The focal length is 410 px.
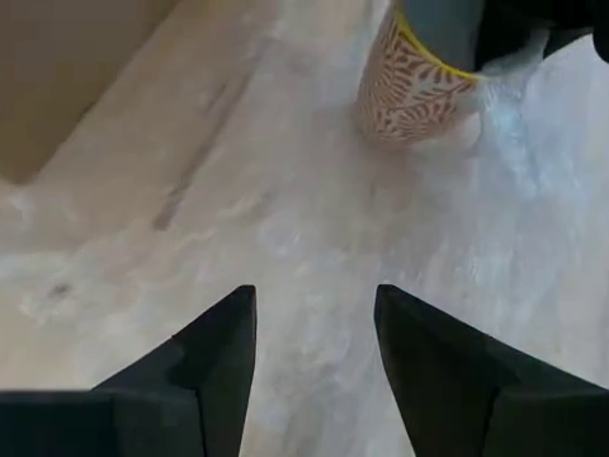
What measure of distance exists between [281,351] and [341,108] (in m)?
0.172

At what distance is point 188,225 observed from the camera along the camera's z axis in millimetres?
246

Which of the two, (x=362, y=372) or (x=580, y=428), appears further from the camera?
(x=362, y=372)

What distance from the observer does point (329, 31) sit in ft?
1.070

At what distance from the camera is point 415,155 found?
284 mm

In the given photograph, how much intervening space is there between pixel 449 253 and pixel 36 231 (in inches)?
9.82

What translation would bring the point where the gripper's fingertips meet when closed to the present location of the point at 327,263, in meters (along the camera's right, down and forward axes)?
(0.009, 0.000, 0.135)

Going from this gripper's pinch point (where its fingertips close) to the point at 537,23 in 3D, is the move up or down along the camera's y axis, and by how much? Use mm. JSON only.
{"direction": "up", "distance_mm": 117}

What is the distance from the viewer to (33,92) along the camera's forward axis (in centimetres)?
22.1

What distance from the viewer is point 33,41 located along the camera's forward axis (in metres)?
0.207

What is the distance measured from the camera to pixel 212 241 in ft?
0.798

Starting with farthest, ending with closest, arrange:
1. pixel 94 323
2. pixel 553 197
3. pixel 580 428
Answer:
pixel 553 197, pixel 94 323, pixel 580 428

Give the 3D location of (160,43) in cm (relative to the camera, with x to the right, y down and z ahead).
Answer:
(-10.8, -13.8, 30.2)

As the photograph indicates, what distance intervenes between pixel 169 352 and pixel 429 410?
0.160ft

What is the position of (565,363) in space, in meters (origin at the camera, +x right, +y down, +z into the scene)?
(0.145, 0.076, 0.234)

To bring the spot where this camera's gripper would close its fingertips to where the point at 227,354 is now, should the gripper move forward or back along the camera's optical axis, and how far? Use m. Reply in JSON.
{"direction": "back", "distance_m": 0.040}

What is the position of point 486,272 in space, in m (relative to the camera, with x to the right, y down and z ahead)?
(0.109, 0.027, 0.253)

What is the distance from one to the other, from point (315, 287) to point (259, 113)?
5.08 inches

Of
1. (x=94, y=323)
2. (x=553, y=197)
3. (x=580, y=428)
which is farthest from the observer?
(x=553, y=197)

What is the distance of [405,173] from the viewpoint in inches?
10.89

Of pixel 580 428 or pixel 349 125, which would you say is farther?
pixel 349 125

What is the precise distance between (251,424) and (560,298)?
0.193 m

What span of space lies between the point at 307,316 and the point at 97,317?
11.6cm

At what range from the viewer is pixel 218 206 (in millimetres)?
253

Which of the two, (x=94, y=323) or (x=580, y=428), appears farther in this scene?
(x=94, y=323)

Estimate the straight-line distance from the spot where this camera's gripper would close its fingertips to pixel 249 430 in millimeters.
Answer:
129

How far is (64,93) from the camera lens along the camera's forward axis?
242 millimetres
